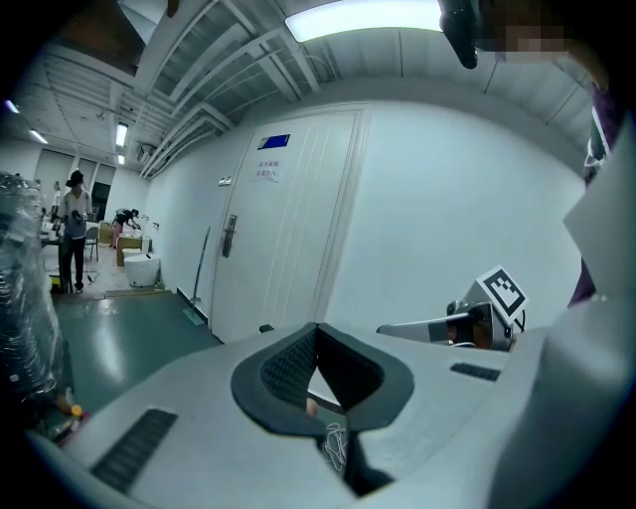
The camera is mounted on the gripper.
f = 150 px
How far away does the point at [381, 179] sit from the point where this was shot? Roughly is fine. Spell it out.

seventy-five centimetres

what is distance of the point at [327, 154] to the camera
Roughly is fine. Spell it out.

eighty-seven centimetres

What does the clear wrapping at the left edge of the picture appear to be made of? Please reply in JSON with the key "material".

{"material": "plastic"}

Is the point at [209, 203] out past 200 centimetres from the camera? Answer yes or no.

no

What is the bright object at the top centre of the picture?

It is a lit ceiling light.

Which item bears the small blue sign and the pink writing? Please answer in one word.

Door

Tell me the distance from the camera to the door at [287, 229]. Roughly is fine. Spell it out.

ninety-four centimetres

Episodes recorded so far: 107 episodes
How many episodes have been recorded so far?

So far, 107 episodes have been recorded.

